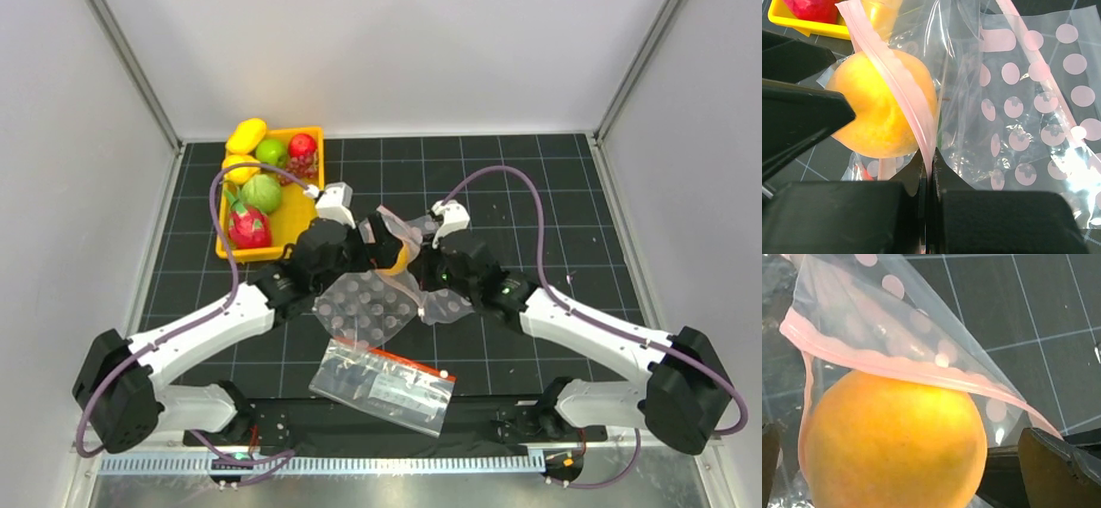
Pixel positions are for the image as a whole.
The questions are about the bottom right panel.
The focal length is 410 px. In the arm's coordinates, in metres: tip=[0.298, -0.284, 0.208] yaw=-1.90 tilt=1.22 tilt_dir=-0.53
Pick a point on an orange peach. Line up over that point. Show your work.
Orange peach: pixel (891, 453)
Going straight down, the gripper lands at: (898, 437)
Offset right in the image ≈ -0.001 m
Offset up in the image ≈ -0.006 m
Image right, in the arm's axes = (cos(yaw), sin(yaw)) = (cos(-1.90), sin(-1.90)) = (-0.323, -0.946)
Image up, in the arm's axes = (-sin(yaw), cos(yaw)) = (0.946, -0.323)
Move = offset right * image right + offset up * image up = -0.001 * (-0.323, -0.946) + (-0.006) * (0.946, -0.323) = (-0.005, 0.003) m
New position = tip + move = (0.298, -0.284) + (-0.005, 0.003) = (0.293, -0.281) m
Distance to move = sqrt((-0.005)^2 + 0.003^2) = 0.006 m
Lined up before the move (within 0.02 m)? 0.006 < 0.02, so yes
